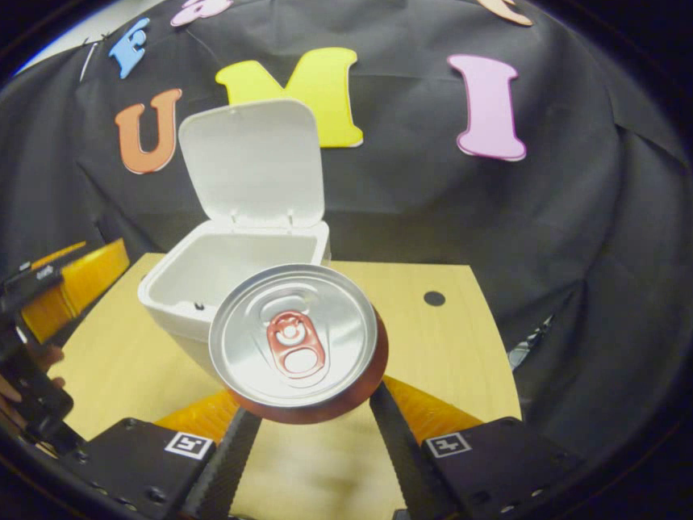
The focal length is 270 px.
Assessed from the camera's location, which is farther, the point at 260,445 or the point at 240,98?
the point at 240,98

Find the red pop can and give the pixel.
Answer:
(295, 340)

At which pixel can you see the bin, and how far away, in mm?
[164, 292], 256 mm

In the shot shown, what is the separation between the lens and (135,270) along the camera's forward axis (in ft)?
2.23

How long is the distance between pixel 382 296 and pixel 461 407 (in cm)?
34.7

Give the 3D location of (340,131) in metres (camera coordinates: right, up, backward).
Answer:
(-0.007, 0.326, -0.509)

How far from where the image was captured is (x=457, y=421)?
0.08 metres

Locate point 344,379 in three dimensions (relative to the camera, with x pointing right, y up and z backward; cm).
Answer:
(0.0, -4.5, -7.8)

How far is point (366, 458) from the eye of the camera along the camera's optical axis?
0.29m

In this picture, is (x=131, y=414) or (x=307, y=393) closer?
(x=307, y=393)

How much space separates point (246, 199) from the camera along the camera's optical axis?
32.5 cm

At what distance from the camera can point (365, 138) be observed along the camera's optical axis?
51.1 cm

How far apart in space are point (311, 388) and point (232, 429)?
0.04 metres

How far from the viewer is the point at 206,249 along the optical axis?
348mm

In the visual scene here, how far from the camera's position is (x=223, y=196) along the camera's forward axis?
0.32 m

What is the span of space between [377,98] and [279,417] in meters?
0.60

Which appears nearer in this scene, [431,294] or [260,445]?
[260,445]

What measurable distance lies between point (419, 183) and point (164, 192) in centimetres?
73.8

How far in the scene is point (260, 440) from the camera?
0.31 meters
